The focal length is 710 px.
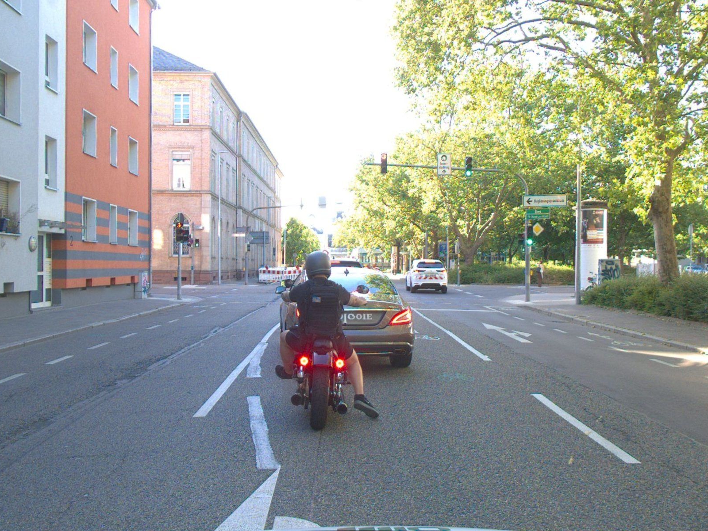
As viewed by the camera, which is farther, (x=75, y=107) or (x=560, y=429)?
(x=75, y=107)

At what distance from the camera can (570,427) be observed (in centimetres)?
686

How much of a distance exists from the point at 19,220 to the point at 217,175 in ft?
108

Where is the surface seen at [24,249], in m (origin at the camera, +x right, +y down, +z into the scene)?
(-8.70, -0.39, 18.89)

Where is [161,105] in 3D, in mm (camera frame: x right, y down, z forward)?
(-12960, -10241, 48069)

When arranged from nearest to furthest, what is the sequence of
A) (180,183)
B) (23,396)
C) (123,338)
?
(23,396)
(123,338)
(180,183)

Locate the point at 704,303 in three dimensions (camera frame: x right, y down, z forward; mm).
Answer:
(8484, 878, 17259)

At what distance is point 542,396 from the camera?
845 cm

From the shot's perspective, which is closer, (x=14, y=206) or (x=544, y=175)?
(x=14, y=206)

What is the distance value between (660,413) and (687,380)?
2.68 meters

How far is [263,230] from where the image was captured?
256 feet

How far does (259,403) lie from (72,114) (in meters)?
17.4

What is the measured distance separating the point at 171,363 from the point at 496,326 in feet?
30.4

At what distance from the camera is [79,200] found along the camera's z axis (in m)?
22.9

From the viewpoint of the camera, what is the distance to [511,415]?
7365 mm

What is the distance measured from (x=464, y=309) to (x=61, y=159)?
45.7ft

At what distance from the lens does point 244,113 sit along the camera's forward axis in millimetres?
60028

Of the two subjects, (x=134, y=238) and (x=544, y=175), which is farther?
(x=544, y=175)

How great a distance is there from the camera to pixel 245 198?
208 feet

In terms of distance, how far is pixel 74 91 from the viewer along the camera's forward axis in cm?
2236

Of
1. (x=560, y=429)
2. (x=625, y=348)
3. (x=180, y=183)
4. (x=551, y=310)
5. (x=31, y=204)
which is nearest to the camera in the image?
(x=560, y=429)

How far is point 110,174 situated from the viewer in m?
25.8

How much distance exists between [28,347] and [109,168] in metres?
13.4
